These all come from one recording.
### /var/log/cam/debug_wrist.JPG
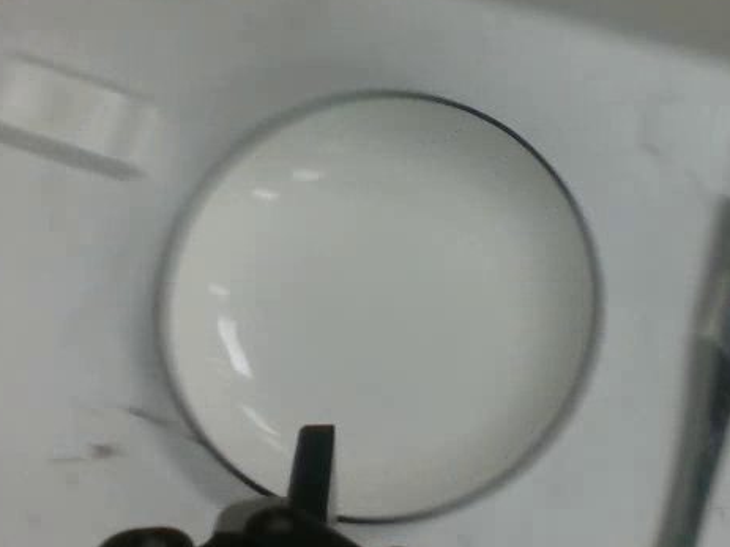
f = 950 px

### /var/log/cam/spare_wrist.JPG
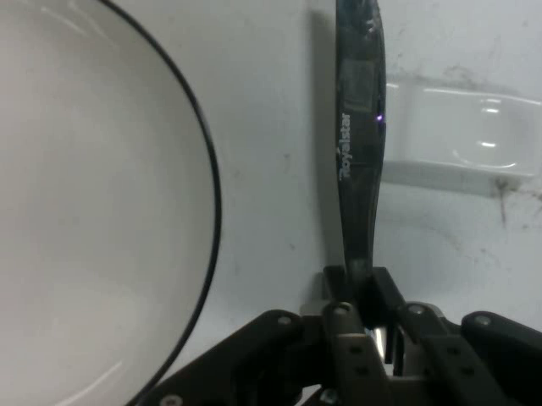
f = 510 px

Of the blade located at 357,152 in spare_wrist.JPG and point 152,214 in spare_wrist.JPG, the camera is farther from point 152,214 in spare_wrist.JPG.
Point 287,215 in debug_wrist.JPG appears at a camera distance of 43 cm.
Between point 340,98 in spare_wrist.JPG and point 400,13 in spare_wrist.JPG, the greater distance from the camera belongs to point 400,13 in spare_wrist.JPG.
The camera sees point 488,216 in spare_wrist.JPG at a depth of 22 cm.
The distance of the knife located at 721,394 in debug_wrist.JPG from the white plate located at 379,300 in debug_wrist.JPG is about 15 cm.
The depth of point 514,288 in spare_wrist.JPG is 22 cm.
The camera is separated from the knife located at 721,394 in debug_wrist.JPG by 41 cm.
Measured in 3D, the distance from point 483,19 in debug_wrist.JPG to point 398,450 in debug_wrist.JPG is 20 cm.
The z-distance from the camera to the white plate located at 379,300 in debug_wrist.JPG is 43 cm.
